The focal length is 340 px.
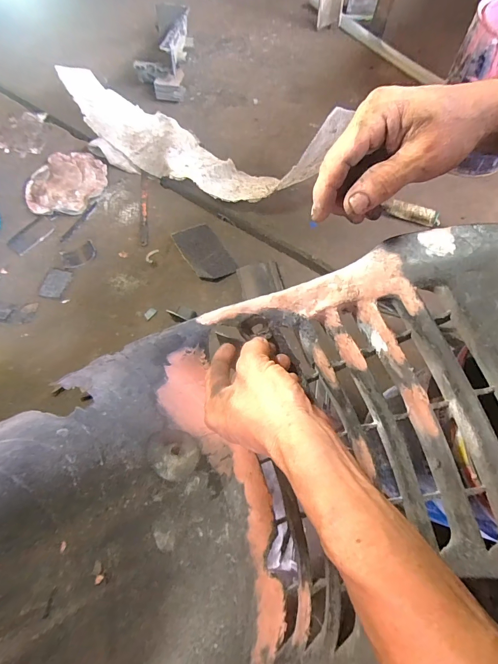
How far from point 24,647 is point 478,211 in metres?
0.877

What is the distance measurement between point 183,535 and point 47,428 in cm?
19.1

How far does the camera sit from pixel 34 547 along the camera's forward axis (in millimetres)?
404

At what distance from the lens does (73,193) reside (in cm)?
62.5

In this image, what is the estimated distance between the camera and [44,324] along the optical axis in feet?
1.748

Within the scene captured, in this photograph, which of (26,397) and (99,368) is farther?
(26,397)

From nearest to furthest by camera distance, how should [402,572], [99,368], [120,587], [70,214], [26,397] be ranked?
[402,572]
[99,368]
[120,587]
[26,397]
[70,214]

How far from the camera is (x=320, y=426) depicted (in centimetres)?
22.4

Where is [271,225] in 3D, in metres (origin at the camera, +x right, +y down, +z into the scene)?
(0.040, -0.188, 0.598)

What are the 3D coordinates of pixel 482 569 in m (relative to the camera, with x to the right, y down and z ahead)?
(0.141, 0.143, 0.206)

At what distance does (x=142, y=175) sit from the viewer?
0.656m

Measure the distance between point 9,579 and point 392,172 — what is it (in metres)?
0.565

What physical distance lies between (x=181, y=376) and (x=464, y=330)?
255 mm

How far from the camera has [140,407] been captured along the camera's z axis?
0.374 m

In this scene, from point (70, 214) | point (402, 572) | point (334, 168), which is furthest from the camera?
point (70, 214)

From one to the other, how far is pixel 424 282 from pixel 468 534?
0.554 feet

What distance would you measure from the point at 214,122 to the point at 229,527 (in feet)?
2.469

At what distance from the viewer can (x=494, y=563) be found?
20.2cm

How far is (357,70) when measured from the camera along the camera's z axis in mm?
779

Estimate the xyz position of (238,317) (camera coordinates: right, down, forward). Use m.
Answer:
(-0.010, -0.014, 0.319)

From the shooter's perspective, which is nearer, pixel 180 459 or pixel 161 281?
pixel 180 459

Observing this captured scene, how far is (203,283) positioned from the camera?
21.83 inches

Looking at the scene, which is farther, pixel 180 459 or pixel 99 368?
pixel 180 459
